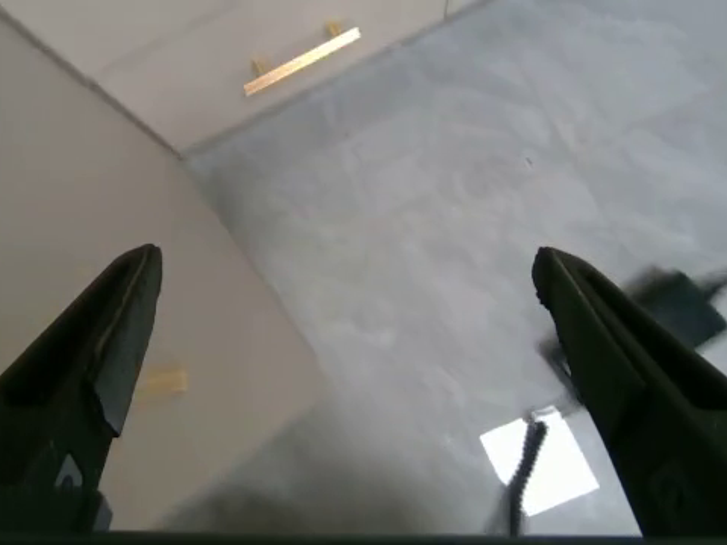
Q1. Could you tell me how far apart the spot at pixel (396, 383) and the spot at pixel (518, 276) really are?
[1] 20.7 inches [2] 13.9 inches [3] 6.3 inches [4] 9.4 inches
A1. 4

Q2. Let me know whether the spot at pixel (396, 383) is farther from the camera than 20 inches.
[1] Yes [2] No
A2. 1

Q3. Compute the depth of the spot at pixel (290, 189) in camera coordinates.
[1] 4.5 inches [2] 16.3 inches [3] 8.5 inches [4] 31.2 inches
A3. 4

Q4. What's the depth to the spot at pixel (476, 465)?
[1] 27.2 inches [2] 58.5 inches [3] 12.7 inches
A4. 1

